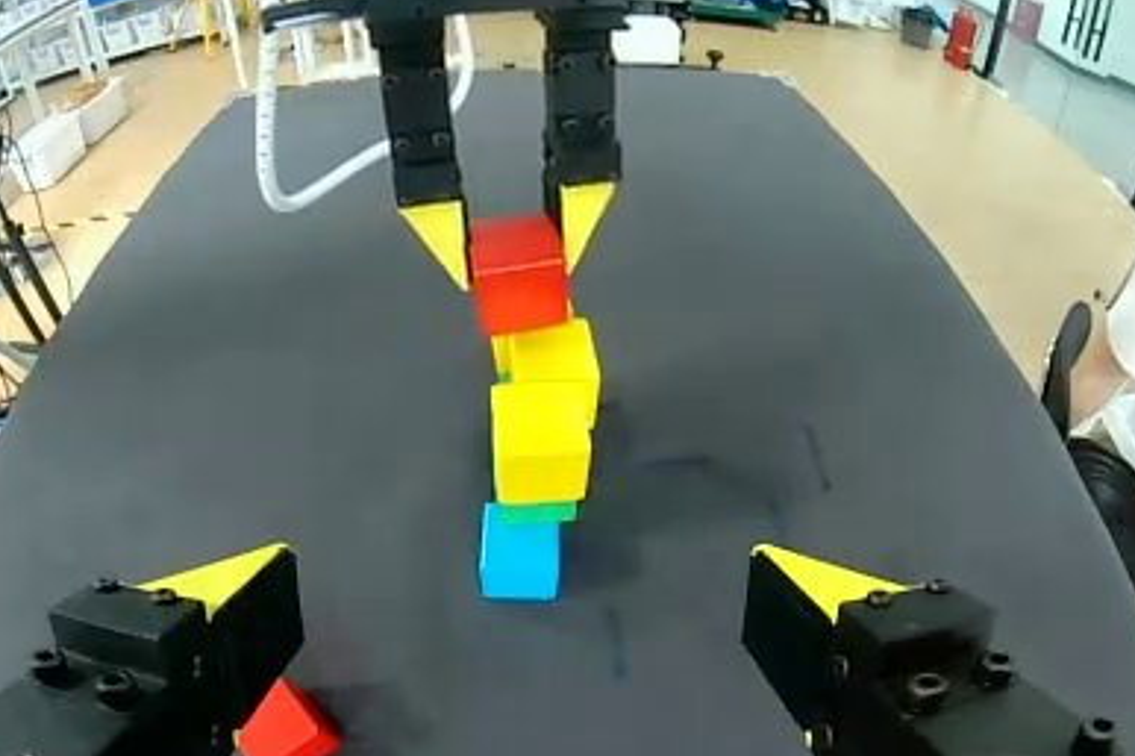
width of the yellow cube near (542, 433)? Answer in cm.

3.0

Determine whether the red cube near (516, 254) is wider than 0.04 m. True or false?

false

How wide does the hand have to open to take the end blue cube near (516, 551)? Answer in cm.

3.0

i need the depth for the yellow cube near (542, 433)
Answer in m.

0.196

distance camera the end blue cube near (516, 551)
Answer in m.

0.229

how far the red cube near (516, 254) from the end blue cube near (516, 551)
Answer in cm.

11.2

